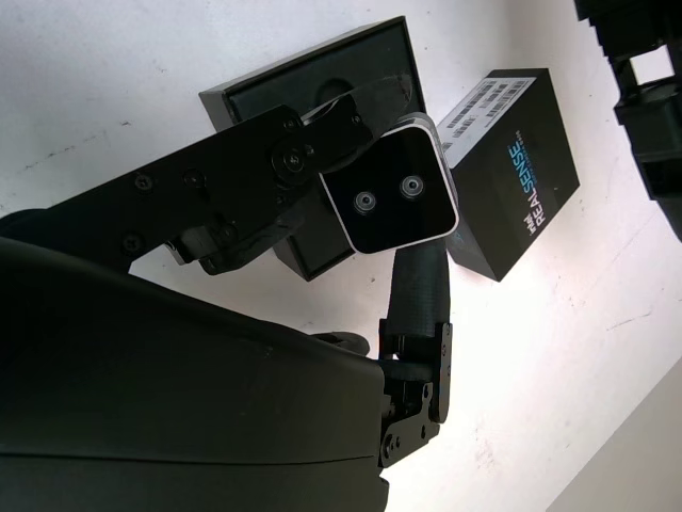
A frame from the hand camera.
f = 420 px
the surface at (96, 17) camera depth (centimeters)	15.4
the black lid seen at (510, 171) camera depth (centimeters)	24.2
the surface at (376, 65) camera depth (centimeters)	17.6
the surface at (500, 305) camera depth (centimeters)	34.5
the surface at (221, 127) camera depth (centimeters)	17.3
